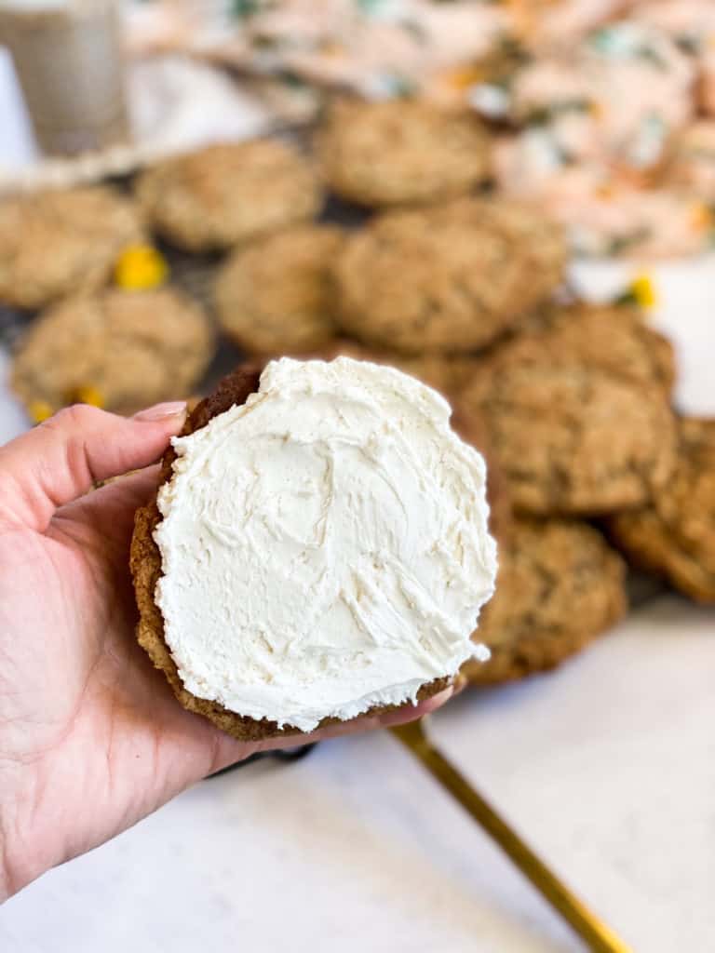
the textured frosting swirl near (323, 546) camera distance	0.28 m.
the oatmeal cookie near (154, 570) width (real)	0.07 m.
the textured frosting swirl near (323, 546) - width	0.07 m.
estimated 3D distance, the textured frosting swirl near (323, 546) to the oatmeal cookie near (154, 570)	0.04 m.
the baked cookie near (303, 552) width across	0.08 m.
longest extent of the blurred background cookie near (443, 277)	0.08 m.
